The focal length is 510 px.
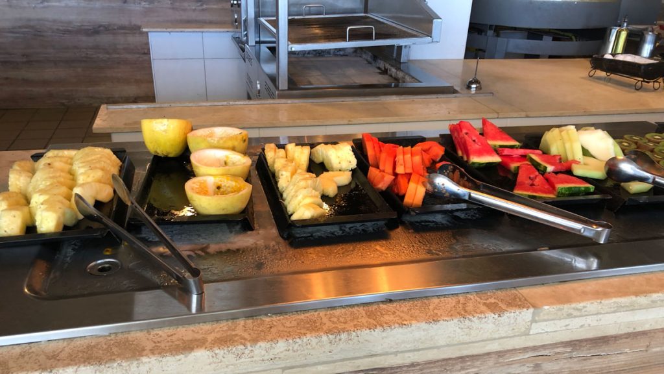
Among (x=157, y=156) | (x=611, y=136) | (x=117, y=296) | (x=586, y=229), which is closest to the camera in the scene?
(x=117, y=296)

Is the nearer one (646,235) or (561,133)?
(646,235)

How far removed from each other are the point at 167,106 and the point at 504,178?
1.26 m

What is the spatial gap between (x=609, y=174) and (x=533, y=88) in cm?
139

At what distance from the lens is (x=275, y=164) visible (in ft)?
3.17

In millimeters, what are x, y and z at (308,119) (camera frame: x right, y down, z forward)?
(-82, -231, 1742)

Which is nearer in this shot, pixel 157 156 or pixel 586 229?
pixel 586 229

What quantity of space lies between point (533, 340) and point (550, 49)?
2907 millimetres

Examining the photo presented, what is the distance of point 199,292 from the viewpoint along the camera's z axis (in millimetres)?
670

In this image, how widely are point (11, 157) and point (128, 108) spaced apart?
2.44 feet

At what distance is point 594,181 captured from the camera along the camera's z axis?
1023 millimetres

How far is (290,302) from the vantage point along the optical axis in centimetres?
67

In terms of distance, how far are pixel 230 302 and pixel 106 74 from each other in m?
4.07

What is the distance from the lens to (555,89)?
227 cm

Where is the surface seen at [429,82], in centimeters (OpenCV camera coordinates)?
(41, -44, 214)

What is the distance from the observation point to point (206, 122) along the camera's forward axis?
1.69 m

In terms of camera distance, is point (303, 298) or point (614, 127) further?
point (614, 127)

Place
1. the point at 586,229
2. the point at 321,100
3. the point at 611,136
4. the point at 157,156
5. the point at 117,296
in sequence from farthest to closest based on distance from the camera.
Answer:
the point at 321,100, the point at 611,136, the point at 157,156, the point at 586,229, the point at 117,296

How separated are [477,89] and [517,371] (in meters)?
1.54

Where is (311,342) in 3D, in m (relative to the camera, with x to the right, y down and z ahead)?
(-0.03, 0.20, 0.65)

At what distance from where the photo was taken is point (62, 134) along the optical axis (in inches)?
143

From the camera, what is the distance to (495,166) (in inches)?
42.6

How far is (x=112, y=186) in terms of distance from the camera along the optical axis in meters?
0.86
